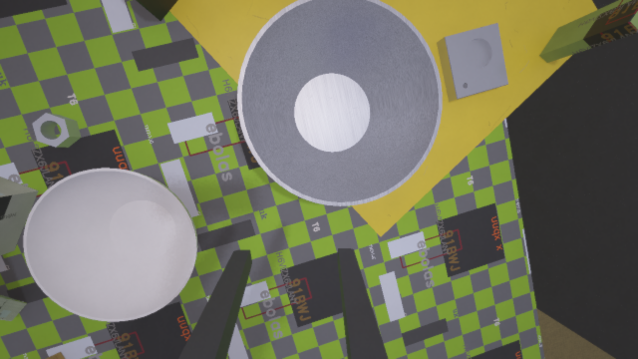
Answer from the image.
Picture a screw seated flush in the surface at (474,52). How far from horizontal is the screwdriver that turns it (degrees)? 90°
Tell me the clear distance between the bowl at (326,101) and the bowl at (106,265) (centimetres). 7 cm
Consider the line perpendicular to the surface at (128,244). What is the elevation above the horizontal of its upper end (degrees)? 90°
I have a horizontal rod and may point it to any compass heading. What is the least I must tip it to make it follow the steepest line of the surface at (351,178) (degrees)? 52°
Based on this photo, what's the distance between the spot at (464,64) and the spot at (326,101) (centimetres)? 14 cm
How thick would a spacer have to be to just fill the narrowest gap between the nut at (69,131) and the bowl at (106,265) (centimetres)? 4 cm
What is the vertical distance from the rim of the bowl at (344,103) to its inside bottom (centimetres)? 5 cm
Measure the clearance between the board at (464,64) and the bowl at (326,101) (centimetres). 6 cm
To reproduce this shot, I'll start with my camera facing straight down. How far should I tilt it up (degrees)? 9°
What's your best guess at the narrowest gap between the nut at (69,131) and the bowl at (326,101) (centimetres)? 16 cm
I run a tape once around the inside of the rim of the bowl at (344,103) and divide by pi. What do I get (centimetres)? 16 cm
